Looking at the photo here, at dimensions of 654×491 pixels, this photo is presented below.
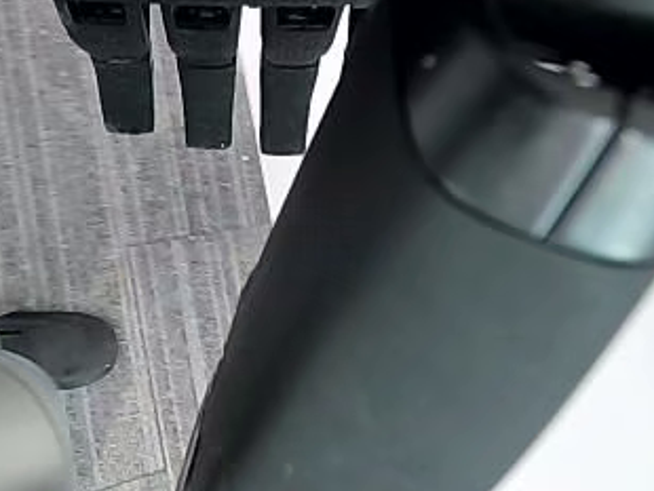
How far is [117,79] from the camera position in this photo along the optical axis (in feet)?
0.446

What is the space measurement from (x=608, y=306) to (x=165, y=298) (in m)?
0.568

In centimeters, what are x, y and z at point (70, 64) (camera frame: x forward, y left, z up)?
(56.8, 24.5, 17.4)

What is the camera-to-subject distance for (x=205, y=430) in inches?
2.64

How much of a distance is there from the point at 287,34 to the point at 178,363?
51.3cm

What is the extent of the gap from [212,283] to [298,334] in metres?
0.566

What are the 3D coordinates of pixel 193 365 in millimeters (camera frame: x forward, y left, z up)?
(595, 126, -113)

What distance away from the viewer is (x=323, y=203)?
0.050 meters

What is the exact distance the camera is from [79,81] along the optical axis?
56.8cm

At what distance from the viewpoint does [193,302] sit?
59.9 cm

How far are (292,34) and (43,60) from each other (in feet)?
1.732

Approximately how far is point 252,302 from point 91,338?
0.529 meters

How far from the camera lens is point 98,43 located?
0.116m

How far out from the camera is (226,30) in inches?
4.77

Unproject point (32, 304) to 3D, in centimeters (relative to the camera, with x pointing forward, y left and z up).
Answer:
(54.0, 26.1, -5.3)

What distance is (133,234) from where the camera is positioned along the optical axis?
0.579 metres

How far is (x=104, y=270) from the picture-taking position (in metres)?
0.566

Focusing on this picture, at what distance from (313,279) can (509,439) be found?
0.021m
